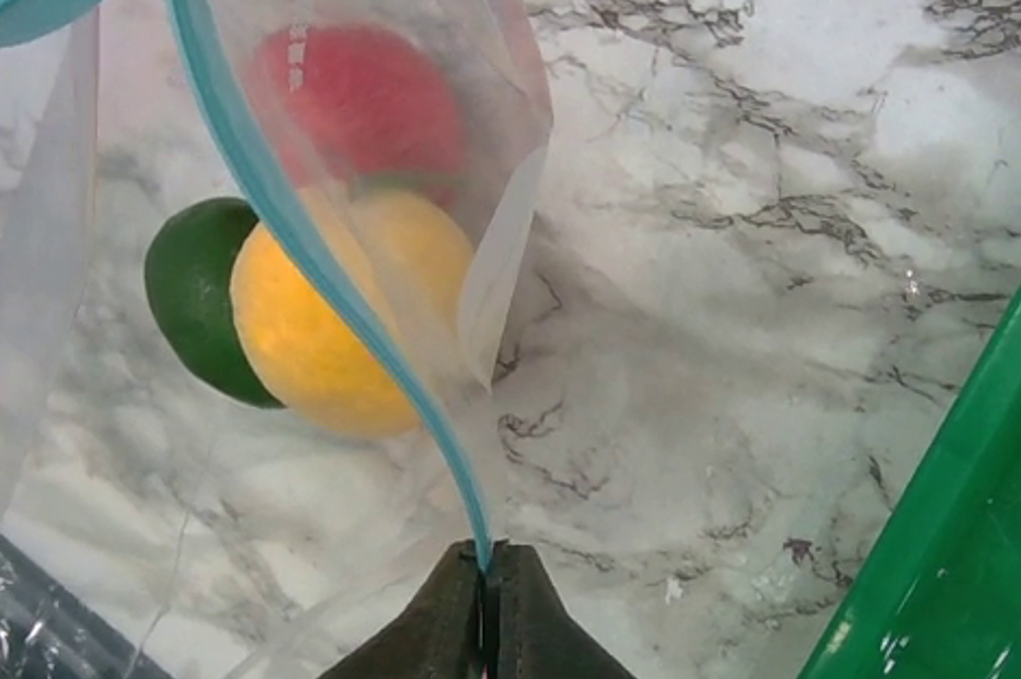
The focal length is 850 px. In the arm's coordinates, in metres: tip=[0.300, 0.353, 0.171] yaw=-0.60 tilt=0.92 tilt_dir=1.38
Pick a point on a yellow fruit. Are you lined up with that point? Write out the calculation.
Yellow fruit: at (310, 360)
Where the gripper would land if it went straight down: (734, 488)
Offset right in the picture ≈ -0.089 m
Offset up in the picture ≈ 0.042 m
Picture right, in the arm's axes = (cos(yaw), sin(yaw)) = (cos(-0.60), sin(-0.60)) = (0.825, -0.565)
Picture up, in the arm's axes = (-sin(yaw), cos(yaw)) = (0.565, 0.825)
Move = offset right × picture right + offset up × picture up = -0.089 × (0.825, -0.565) + 0.042 × (0.565, 0.825) = (-0.050, 0.085) m
Goal = tip + move = (0.300, 0.353) + (-0.050, 0.085) = (0.250, 0.438) m
Length of the move = √((-0.050)² + 0.085²) = 0.099 m
Lined up (within 0.02 m)? 0.099 ≥ 0.02, so no
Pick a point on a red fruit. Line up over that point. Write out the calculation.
Red fruit: at (353, 91)
Where the gripper would land if it went straight down: (734, 488)
Offset right in the picture ≈ -0.106 m
Offset up in the picture ≈ 0.131 m
Picture right, in the arm's axes = (cos(yaw), sin(yaw)) = (cos(-0.60), sin(-0.60)) = (0.825, -0.565)
Picture up, in the arm's axes = (-sin(yaw), cos(yaw)) = (0.565, 0.825)
Move = offset right × picture right + offset up × picture up = -0.106 × (0.825, -0.565) + 0.131 × (0.565, 0.825) = (-0.013, 0.168) m
Goal = tip + move = (0.300, 0.353) + (-0.013, 0.168) = (0.287, 0.521) m
Length of the move = √((-0.013)² + 0.168²) = 0.169 m
Lined up before the move (within 0.02 m)? 0.169 ≥ 0.02, so no
